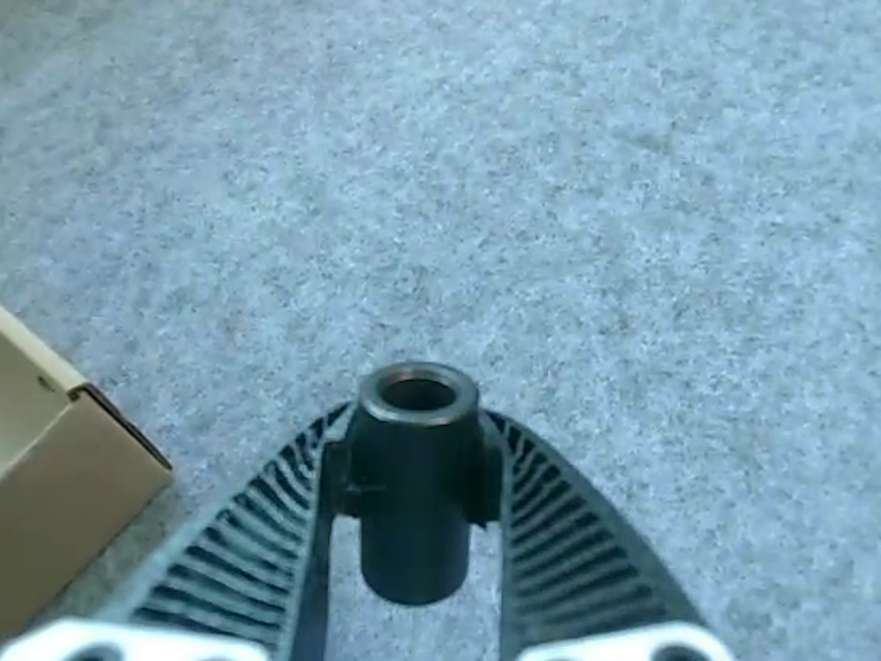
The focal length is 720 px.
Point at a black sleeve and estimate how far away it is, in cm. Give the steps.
Pixel: (412, 496)
Opposite edges: (420, 362), (420, 605)
Size in pixels = 605 - 362 = 243 px
Real size: about 4.1 cm
Depth = focal length * real size / size in pixels = 720 * 4.1 / 243 = 12.1 cm
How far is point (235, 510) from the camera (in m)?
0.096
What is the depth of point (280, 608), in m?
0.082
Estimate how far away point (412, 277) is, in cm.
23.4
